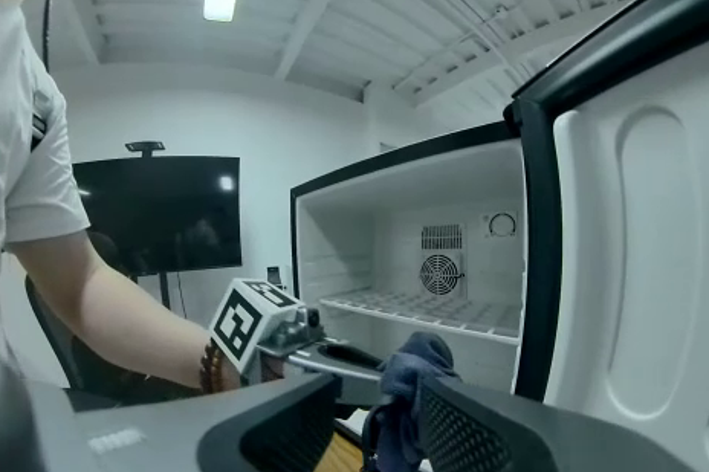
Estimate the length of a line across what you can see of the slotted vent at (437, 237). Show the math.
True span ~ 8.2 cm
Edge pixels: (422, 237), (462, 237)
Apparent span = 462 - 422 = 40 px
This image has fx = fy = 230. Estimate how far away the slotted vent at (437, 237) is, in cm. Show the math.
Depth = focal length * true span / apparent span = 230 * 8.2 / 40 = 47.1 cm
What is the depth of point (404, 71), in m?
1.992
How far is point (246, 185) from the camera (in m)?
1.657
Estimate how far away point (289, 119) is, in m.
1.826
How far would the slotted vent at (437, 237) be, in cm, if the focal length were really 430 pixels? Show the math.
Depth = focal length * true span / apparent span = 430 * 8.2 / 40 = 88.1 cm
